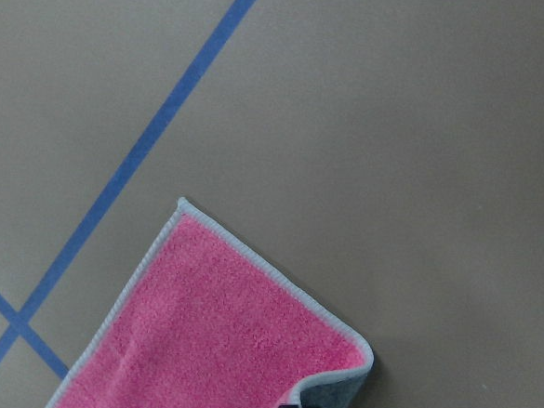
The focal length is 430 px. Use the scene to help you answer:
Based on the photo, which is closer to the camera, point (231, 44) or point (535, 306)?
point (535, 306)

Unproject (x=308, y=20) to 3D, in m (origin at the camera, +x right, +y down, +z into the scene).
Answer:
(0.020, -0.100, 0.232)

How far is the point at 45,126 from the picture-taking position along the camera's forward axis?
0.908ft

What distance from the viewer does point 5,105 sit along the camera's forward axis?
0.283 m

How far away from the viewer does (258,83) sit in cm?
24.1

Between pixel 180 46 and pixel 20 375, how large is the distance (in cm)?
24.7

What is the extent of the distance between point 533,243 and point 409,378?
94 mm

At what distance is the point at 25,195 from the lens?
284 mm

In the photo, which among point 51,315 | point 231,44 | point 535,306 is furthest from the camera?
point 51,315

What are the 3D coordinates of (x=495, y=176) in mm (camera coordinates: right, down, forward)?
(111, -14, 216)

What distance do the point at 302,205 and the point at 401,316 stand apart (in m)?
0.079

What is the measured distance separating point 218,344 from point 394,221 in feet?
0.405

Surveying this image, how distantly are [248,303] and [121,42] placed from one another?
176 millimetres

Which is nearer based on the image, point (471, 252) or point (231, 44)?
point (471, 252)

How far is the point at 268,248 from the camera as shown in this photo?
246 millimetres

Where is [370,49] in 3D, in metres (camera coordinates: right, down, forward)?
(0.052, -0.081, 0.226)

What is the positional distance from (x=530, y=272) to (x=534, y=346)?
0.037 meters

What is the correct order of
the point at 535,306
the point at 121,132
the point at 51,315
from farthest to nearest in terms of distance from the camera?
the point at 51,315 → the point at 121,132 → the point at 535,306

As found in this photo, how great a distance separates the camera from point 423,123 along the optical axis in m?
0.222

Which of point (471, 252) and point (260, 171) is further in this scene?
point (260, 171)

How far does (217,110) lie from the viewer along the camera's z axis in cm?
24.8

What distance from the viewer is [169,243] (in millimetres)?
258

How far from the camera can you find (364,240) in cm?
23.3
